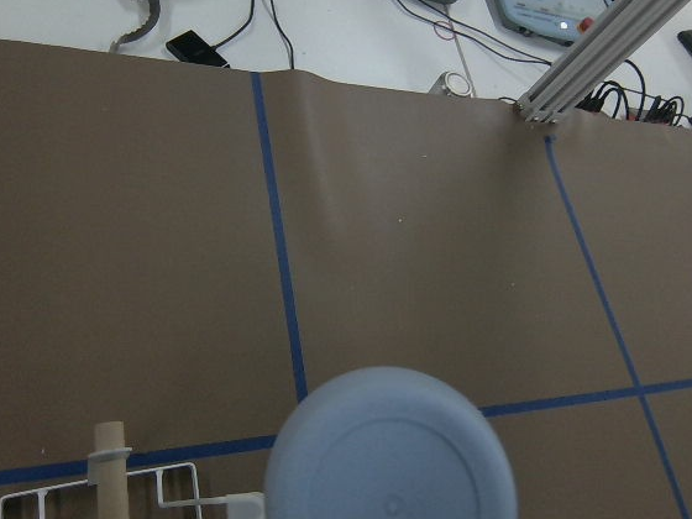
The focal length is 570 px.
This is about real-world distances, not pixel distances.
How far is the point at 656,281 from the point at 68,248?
69.0cm

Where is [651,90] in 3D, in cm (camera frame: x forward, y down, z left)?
(114.3, -33.8, -61.3)

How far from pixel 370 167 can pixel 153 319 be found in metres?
0.289

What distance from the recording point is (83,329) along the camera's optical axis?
0.464 meters

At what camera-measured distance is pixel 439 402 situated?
193 millimetres

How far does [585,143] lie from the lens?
0.808 m

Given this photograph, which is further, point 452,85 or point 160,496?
point 452,85

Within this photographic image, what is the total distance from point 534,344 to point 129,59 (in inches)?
20.52

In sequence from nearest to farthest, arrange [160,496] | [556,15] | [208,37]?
[160,496] < [208,37] < [556,15]

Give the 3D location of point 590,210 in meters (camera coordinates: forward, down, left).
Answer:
(0.753, -0.064, -0.321)

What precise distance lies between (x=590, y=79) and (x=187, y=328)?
0.561 metres

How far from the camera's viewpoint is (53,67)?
0.549 m

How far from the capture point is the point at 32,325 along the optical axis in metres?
0.452

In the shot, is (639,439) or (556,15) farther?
(556,15)

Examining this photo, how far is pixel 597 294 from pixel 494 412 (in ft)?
0.740

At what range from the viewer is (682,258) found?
78.3 cm

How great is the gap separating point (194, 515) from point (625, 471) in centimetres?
44.3

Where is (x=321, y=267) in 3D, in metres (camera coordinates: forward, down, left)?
(0.567, 0.008, 0.024)

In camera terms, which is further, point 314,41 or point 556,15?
point 556,15

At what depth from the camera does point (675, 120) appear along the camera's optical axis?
3.556 ft

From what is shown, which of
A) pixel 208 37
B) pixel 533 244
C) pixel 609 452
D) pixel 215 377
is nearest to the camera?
pixel 215 377

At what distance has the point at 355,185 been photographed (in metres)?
0.623

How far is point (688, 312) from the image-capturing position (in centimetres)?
74.3
